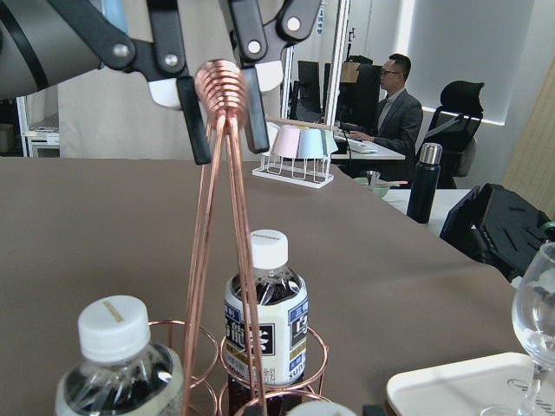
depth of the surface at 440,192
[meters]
roughly 1.584 m

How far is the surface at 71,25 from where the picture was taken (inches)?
roughly 5.6 in

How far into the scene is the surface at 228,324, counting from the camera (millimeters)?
roughly 296 mm

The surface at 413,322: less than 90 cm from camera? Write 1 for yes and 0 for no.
1

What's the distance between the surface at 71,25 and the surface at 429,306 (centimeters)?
roughly 60.3 cm

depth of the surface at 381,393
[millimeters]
roughly 442 mm

